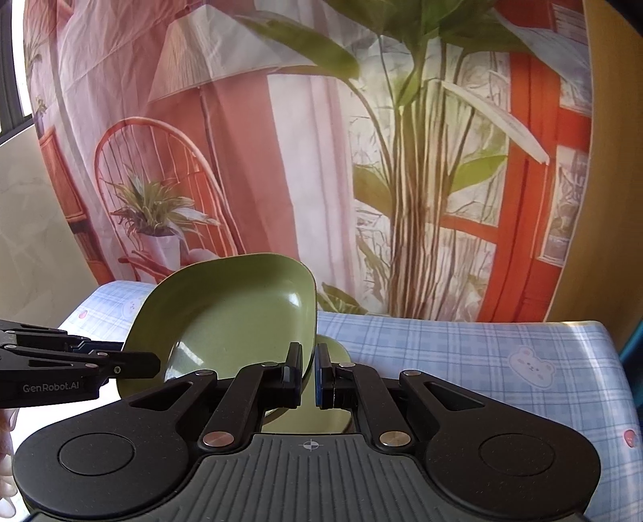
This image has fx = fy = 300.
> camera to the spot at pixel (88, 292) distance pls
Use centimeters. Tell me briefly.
Somewhere near 99.2cm.
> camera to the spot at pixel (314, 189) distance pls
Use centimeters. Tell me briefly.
Somewhere near 40.0cm.
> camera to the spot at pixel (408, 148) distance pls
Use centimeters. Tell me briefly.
Somewhere near 31.1cm.
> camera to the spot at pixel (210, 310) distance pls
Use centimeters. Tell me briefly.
Somewhere near 22.3cm.
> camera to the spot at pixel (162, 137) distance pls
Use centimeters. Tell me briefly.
Somewhere near 42.3cm.
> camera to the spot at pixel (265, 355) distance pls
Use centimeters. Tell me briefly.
Somewhere near 18.3cm.
